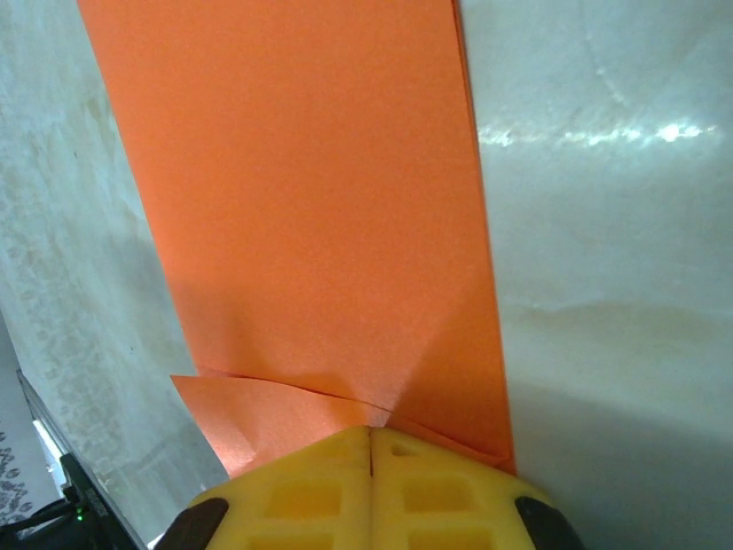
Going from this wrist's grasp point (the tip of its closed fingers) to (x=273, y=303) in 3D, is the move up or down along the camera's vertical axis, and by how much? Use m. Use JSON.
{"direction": "up", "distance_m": 0.030}

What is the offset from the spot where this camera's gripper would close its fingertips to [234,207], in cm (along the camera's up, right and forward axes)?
(5.2, -3.1, 1.1)

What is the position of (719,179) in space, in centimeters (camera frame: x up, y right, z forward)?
(1.0, 3.5, 4.4)

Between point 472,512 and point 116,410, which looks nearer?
point 472,512

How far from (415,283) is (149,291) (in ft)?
0.404

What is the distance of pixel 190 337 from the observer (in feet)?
0.465

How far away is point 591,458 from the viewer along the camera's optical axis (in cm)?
6.2

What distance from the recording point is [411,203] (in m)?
0.070

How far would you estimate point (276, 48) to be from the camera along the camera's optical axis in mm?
81

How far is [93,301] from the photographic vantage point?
221 mm

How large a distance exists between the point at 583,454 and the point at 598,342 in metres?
0.017

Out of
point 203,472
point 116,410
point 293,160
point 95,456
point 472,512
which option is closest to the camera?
point 472,512

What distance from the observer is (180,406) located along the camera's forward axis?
17.4 cm

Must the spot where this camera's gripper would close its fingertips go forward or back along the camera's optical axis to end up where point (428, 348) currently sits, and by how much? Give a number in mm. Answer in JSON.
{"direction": "back", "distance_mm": 17}

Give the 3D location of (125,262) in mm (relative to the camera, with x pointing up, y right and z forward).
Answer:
(7, -92, 171)

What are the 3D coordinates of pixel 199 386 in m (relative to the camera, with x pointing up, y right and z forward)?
(-0.035, -0.054, 0.145)

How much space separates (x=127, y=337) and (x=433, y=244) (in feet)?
0.571

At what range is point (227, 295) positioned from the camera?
0.118 m

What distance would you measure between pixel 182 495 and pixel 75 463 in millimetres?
313

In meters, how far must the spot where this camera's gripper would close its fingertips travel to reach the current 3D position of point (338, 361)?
0.019

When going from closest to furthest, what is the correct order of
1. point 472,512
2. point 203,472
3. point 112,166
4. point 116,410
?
1. point 472,512
2. point 112,166
3. point 203,472
4. point 116,410

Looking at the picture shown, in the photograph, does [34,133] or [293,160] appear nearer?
[293,160]

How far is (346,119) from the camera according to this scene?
0.244 feet

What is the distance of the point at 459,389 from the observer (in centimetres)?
7.4

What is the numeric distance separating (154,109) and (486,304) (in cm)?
10.1

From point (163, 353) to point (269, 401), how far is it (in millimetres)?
73

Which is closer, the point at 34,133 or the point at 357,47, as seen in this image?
the point at 357,47
